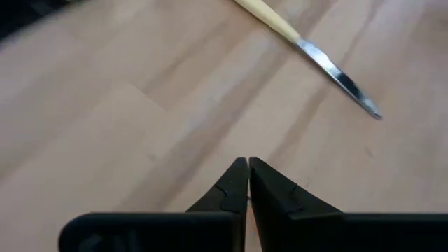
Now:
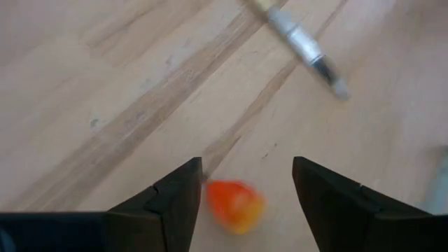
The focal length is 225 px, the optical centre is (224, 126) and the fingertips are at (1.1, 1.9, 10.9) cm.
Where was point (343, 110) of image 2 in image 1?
[379, 130]
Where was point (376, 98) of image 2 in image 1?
[413, 115]
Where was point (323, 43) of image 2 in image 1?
[350, 67]
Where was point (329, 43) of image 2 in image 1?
[357, 65]
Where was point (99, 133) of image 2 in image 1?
[157, 166]
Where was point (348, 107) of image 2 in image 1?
[384, 127]
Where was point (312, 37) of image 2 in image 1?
[340, 61]
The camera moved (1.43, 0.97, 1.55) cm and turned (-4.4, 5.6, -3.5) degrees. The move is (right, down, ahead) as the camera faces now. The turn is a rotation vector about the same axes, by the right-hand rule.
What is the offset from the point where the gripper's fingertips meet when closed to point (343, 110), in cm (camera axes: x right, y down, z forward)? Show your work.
In image 1: (379, 130)
Lens distortion: small
With the camera's turn undone = (379, 130) rotated by (4.4, -5.6, 3.5) degrees = (349, 121)
Disparity in y = 121 − 110 = 11 px
Pixels from centre = 121 − 126 = -5 px
Depth = (focal length × move down − pixels from centre × move ahead) / disparity = (225 × 0.97 − (-5) × 1.55) / 11 = (218.25 − (-7.75)) / 11 = 226 / 11 = 20.5 cm
Right of the camera = (x − centre x) × depth / focal length = (343 − 224) × 20.5 / 225 = 10.8 cm
Down from the camera = (y − centre y) × depth / focal length = (110 − 126) × 20.5 / 225 = -1.5 cm
From the fingertips = (right, down, depth) − fingertips = (10.8, -1.5, 20.5) − (1.1, 1.9, 10.9) = (9.7, -3.4, 9.6) cm
Would the fingertips close on that exact spot? no
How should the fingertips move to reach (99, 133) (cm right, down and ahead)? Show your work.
In image 1: (157, 166)
Lens distortion: small
With the camera's turn undone = (157, 166) rotated by (4.4, -5.6, 3.5) degrees = (131, 145)
Disparity in x = 131 − 99 = 32 px
Pixels from centre = 131 − 224 = -93 px
Depth = (focal length × move right − pixels from centre × move ahead) / disparity = (225 × 1.43 − (-93) × 1.55) / 32 = (321.75 − (-144.15)) / 32 = 465.9 / 32 = 14.6 cm
Right of the camera = (x − centre x) × depth / focal length = (99 − 224) × 14.6 / 225 = -8.1 cm
Down from the camera = (y − centre y) × depth / focal length = (133 − 126) × 14.6 / 225 = 0.5 cm
From the fingertips = (right, down, depth) − fingertips = (-8.1, 0.5, 14.6) − (1.1, 1.9, 10.9) = (-9.2, -1.4, 3.7) cm
Would the fingertips close on that exact spot? no
